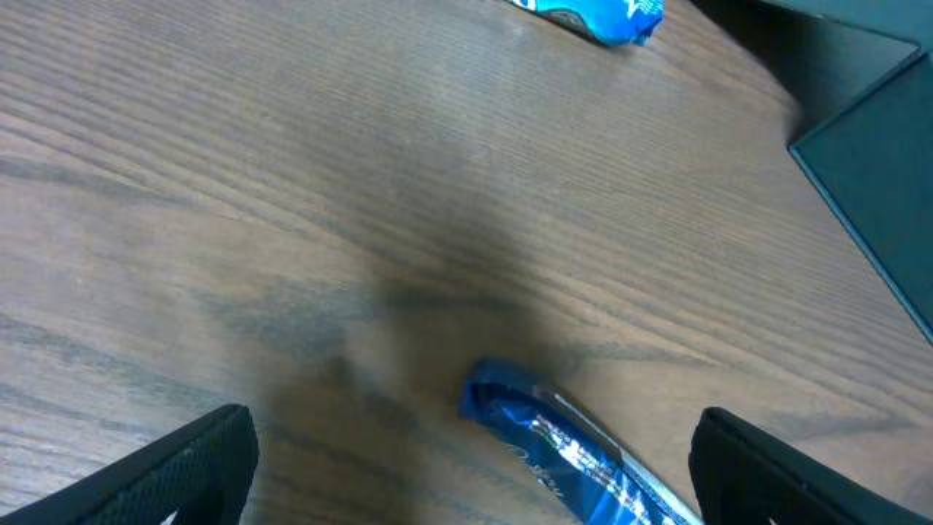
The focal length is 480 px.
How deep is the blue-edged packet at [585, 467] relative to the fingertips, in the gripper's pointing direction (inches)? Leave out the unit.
2.3
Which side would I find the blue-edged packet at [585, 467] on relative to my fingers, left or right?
right
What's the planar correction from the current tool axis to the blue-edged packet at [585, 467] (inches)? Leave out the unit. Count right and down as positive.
[1.8, 3.1]
